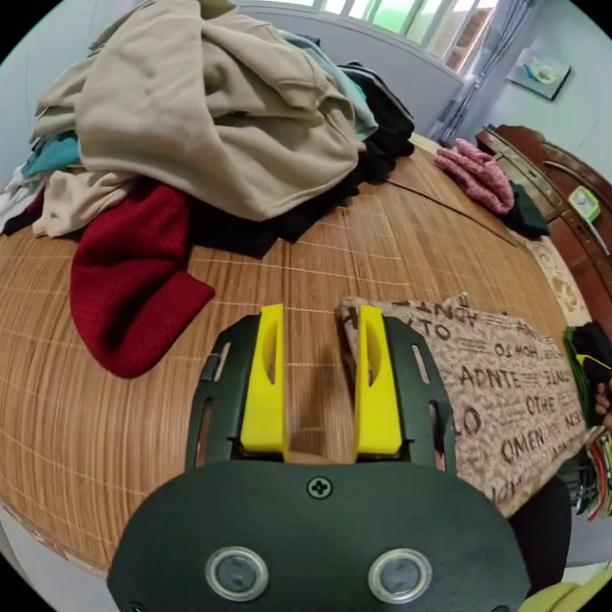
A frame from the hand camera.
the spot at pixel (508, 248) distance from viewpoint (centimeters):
77
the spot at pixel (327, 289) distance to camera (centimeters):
41
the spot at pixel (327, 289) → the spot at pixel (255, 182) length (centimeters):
23
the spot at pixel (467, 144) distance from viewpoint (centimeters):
83
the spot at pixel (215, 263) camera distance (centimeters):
38
